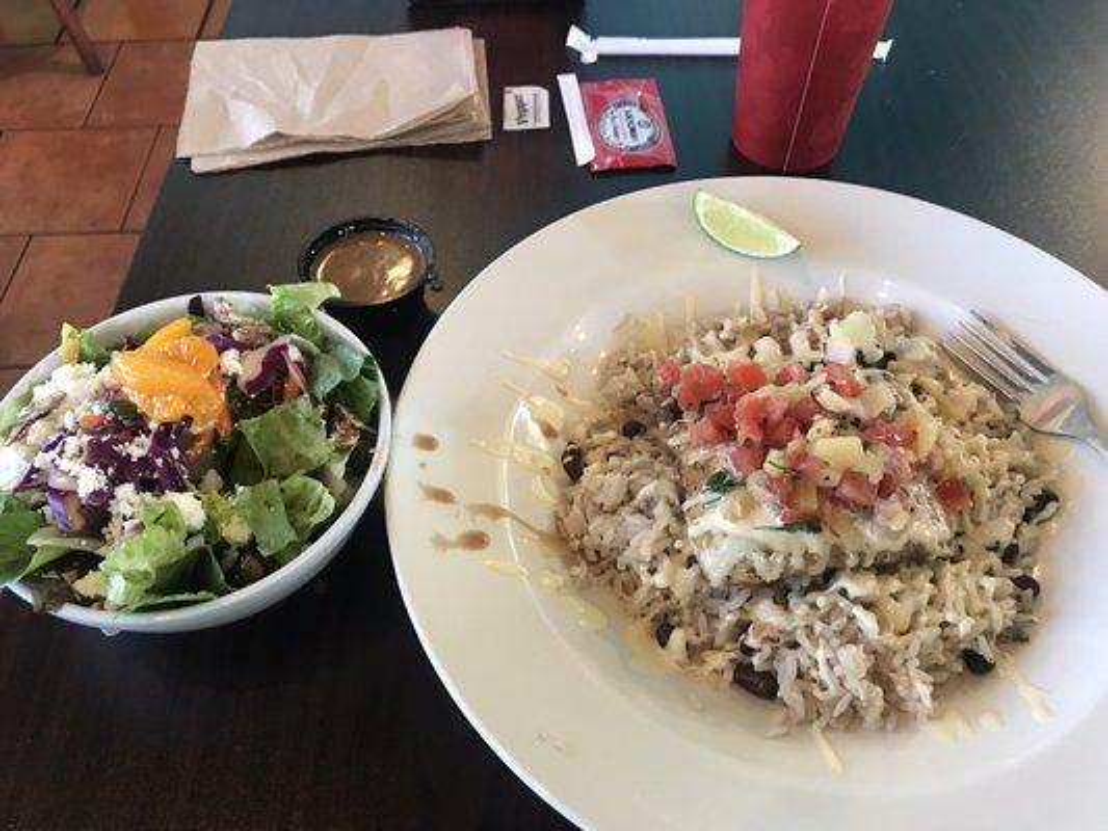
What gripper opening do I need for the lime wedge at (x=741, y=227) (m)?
0.02 meters
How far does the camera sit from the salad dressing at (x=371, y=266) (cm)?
66 centimeters
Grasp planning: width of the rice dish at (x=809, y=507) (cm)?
20 centimeters
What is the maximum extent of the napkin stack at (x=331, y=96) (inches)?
6 inches
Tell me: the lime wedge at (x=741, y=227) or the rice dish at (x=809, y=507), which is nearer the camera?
the rice dish
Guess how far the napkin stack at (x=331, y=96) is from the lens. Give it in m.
0.75 meters
